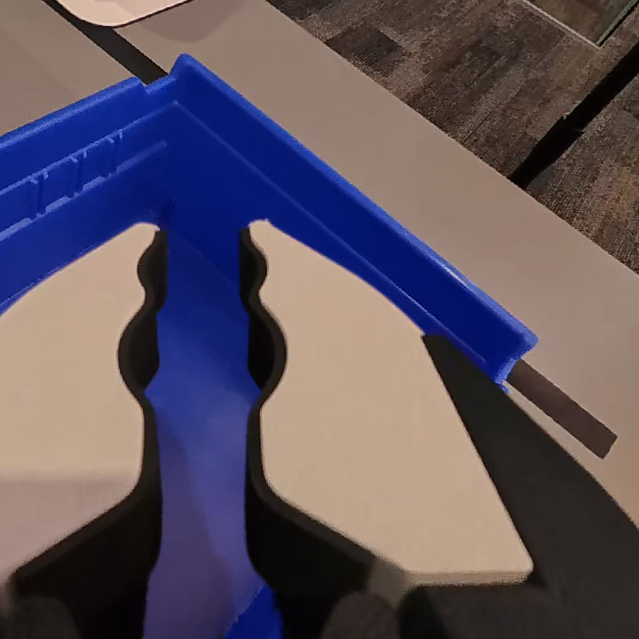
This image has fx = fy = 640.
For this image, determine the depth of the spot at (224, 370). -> 13.2 in.
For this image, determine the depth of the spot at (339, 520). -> 2.9 in.
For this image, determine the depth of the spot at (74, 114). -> 9.9 in.
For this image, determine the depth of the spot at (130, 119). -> 11.4 in.
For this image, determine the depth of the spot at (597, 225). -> 74.0 in.
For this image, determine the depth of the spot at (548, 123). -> 81.8 in.
